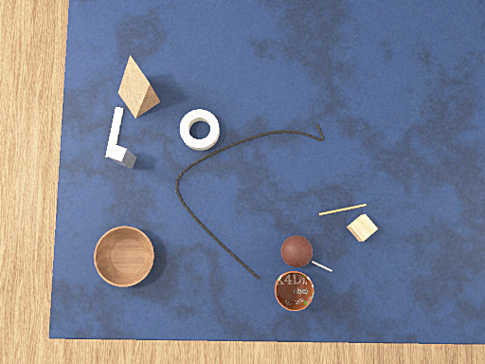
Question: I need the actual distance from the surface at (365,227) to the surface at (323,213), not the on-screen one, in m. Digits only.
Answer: 0.061

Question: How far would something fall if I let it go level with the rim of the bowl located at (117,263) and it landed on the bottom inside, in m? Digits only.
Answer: 0.025

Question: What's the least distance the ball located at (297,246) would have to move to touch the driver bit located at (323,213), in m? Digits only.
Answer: 0.042

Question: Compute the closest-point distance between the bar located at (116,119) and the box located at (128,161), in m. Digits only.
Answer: 0.010

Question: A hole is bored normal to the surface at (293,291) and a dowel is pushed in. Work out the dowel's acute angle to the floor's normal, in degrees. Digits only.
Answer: 0

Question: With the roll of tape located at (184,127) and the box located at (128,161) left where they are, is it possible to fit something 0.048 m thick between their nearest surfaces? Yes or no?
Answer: yes

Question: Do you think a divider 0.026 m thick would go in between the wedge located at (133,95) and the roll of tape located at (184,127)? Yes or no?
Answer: yes

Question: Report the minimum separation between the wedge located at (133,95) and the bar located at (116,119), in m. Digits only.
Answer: 0.007

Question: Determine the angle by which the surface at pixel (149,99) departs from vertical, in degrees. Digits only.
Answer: 1

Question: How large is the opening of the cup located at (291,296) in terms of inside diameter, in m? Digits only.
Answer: 0.047

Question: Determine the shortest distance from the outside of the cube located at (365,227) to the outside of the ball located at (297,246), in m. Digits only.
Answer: 0.059

